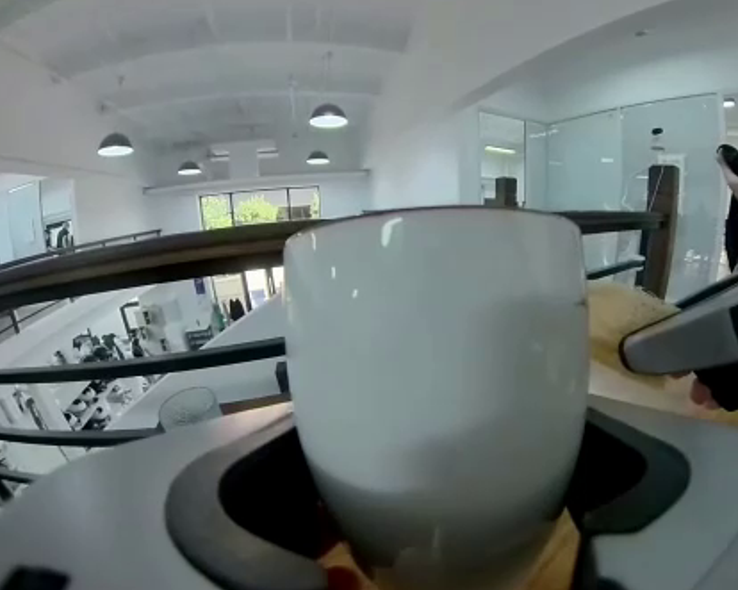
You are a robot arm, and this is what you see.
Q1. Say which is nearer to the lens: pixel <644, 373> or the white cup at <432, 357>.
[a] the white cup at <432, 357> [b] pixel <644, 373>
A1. a

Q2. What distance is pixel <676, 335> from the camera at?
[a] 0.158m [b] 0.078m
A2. b

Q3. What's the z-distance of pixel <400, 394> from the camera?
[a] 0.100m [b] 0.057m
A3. b

